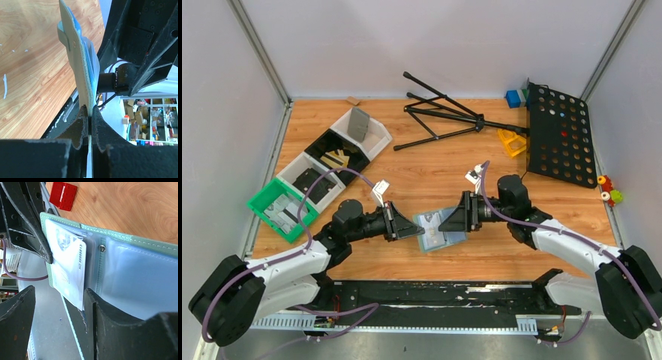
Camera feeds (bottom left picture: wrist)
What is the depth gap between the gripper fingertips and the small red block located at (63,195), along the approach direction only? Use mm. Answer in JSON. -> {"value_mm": 319}
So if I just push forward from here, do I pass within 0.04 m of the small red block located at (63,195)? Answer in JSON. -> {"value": false}
